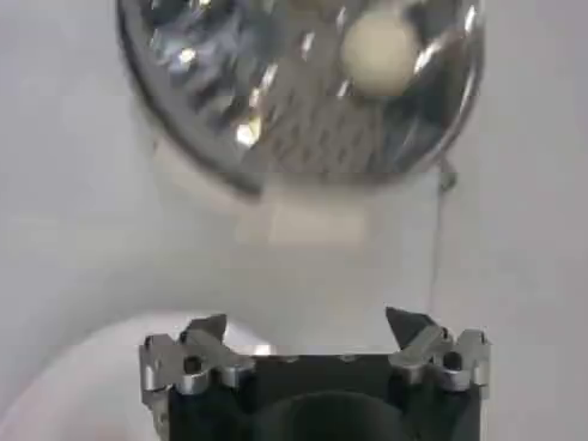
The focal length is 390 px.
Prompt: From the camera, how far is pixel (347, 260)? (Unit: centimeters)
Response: It's about 51.9 centimeters away.

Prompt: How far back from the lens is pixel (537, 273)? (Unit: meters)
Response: I'd say 0.525 meters.

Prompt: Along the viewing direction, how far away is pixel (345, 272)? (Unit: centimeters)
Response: Around 51.5 centimeters.

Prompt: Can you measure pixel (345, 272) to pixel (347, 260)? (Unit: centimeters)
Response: roughly 1.6 centimeters

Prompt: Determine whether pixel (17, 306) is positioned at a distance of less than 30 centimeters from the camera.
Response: No

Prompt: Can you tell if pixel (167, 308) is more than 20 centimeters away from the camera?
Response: Yes

